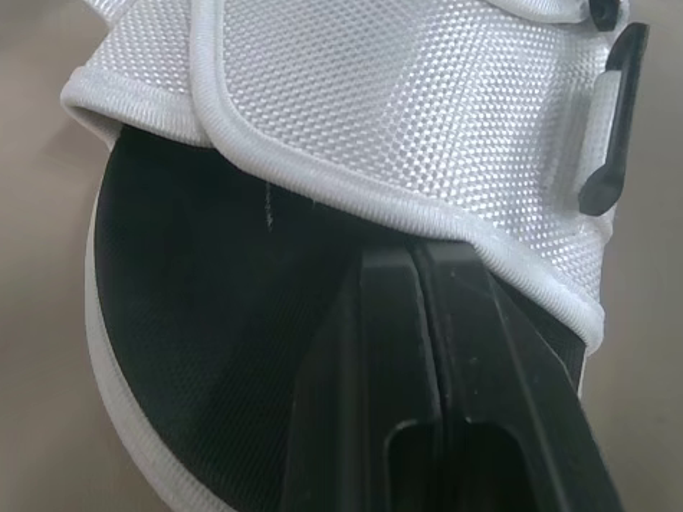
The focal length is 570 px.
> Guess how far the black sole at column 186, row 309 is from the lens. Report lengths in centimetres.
9.5
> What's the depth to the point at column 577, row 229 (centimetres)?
10.2
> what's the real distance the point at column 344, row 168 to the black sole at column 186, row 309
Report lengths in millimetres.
35
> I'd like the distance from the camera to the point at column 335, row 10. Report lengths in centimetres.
9.9
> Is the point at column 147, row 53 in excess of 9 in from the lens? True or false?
false
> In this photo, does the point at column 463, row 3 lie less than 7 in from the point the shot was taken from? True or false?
true
